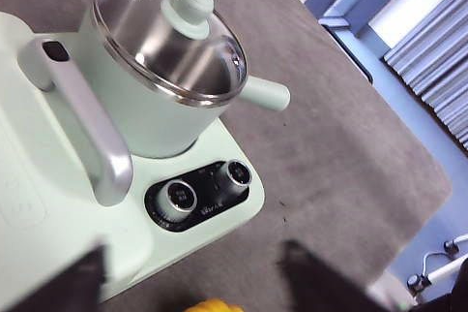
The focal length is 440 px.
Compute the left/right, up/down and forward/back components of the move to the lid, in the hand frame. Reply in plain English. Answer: Head 1.2 inches left, 1.5 inches up and 11.1 inches forward.
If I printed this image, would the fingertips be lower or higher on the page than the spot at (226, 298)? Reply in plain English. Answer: In the image, the fingertips appear higher than the spot at (226, 298).
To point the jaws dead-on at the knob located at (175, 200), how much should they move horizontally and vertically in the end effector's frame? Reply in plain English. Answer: The sideways and vertical offset from the gripper's axis to the knob located at (175, 200) is 0.8 inches left and 4.0 inches down.
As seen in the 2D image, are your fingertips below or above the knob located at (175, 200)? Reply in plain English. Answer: The fingertips appear below the knob located at (175, 200) in the 2D image.
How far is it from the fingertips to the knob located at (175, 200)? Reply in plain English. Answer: Estimated at 10.0 inches.
